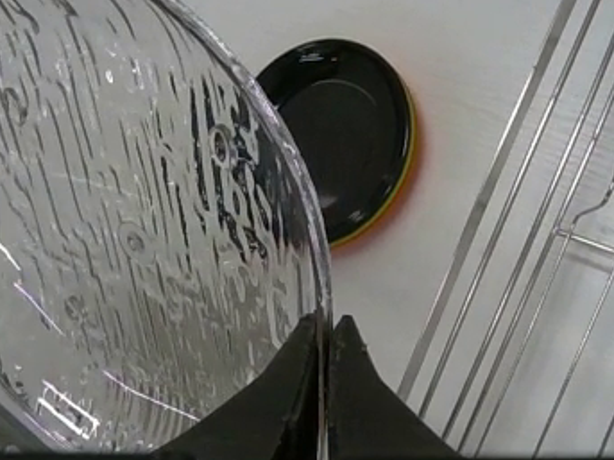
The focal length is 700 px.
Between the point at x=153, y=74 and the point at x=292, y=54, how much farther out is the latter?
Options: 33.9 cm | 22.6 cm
33.9 cm

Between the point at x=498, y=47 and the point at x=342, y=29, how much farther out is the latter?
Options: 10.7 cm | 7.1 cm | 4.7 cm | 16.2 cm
7.1 cm

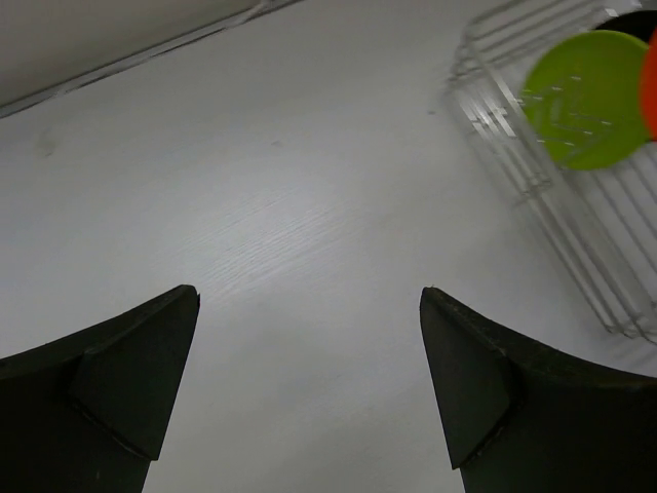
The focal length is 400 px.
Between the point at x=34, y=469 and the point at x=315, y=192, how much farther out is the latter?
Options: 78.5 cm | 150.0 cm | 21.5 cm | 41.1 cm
41.1 cm

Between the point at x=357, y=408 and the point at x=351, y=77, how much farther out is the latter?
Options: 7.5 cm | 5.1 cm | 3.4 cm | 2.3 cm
7.5 cm

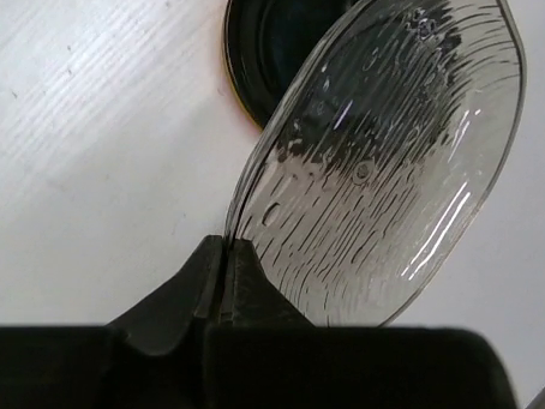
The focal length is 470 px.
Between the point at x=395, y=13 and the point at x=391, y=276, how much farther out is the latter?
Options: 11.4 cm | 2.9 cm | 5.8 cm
5.8 cm

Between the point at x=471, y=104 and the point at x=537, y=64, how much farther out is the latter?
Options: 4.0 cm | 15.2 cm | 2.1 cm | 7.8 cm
15.2 cm

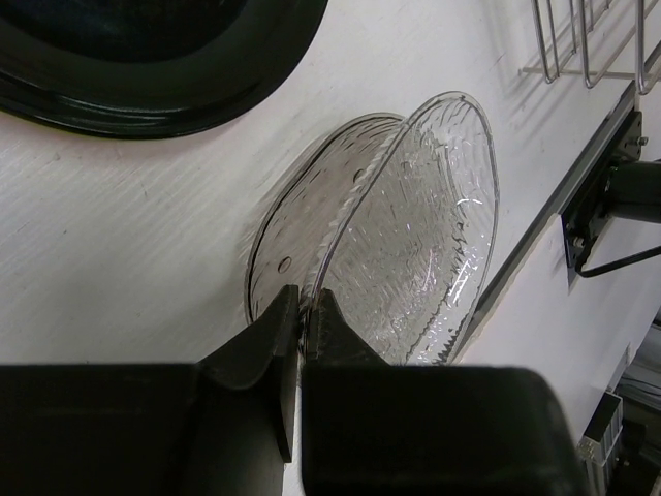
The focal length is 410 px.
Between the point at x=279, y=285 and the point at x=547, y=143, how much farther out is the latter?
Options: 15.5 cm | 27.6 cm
15.5 cm

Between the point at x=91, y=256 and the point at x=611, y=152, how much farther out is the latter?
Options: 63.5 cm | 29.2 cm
29.2 cm

